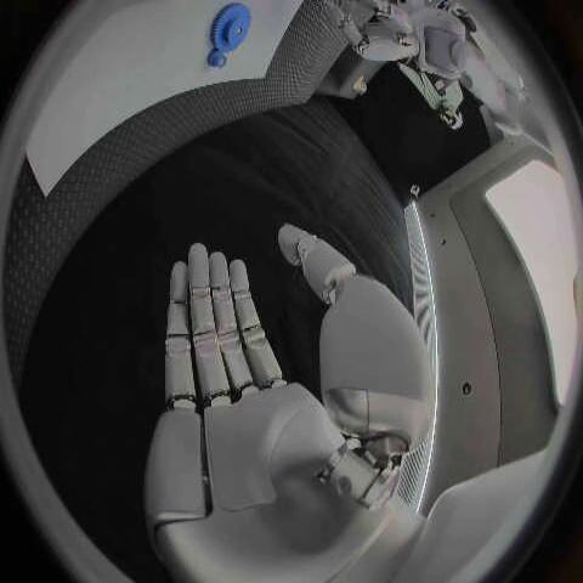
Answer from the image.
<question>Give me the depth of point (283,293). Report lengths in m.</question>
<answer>0.690</answer>
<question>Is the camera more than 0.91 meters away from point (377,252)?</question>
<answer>yes</answer>
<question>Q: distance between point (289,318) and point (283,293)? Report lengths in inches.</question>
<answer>3.5</answer>
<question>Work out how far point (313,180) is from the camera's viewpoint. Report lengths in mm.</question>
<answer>1076</answer>
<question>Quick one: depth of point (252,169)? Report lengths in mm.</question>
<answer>785</answer>
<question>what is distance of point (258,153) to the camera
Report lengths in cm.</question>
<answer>84.4</answer>
